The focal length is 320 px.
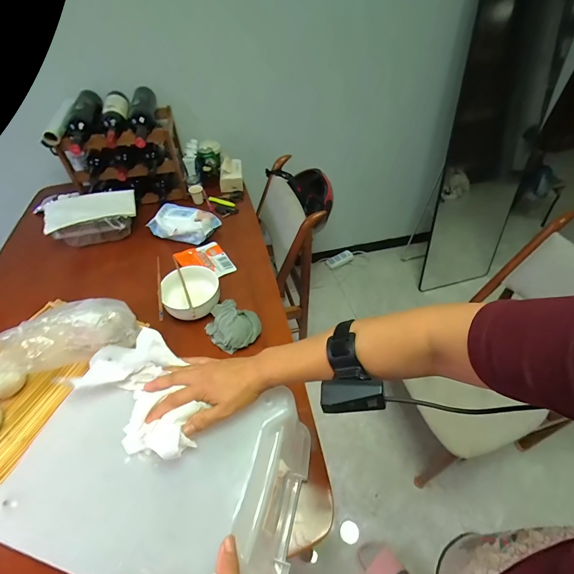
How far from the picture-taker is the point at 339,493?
1155 millimetres

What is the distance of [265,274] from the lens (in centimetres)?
90.7

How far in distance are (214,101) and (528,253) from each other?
1.305 m

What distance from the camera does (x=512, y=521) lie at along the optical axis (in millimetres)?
1102

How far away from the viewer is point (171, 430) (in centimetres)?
38.9

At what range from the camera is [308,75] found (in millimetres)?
891

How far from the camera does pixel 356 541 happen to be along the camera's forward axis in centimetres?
106.7

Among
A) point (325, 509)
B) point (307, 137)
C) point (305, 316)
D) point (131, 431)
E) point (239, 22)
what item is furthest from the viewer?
point (305, 316)

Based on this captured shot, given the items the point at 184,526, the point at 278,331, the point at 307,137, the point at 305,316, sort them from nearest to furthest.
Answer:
the point at 184,526 → the point at 278,331 → the point at 307,137 → the point at 305,316

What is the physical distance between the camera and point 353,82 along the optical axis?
75.5 centimetres

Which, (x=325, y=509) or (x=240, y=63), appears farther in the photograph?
(x=240, y=63)

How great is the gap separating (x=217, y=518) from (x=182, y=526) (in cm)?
4.0

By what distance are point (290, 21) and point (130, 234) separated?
0.775 m

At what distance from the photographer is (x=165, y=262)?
1000mm

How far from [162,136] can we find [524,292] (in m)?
1.320

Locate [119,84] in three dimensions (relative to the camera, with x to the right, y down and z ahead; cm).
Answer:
(-79.3, -96.1, 151.1)

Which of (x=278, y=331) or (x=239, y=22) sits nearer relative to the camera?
(x=278, y=331)

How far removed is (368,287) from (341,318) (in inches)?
9.84

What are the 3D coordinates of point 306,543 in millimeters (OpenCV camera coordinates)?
(32, 413, 514)

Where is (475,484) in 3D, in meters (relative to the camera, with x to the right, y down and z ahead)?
(0.685, 0.721, 1.161)

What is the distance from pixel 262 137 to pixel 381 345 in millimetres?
1258

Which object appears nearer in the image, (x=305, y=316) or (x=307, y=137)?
(x=307, y=137)

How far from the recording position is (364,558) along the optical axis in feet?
3.426
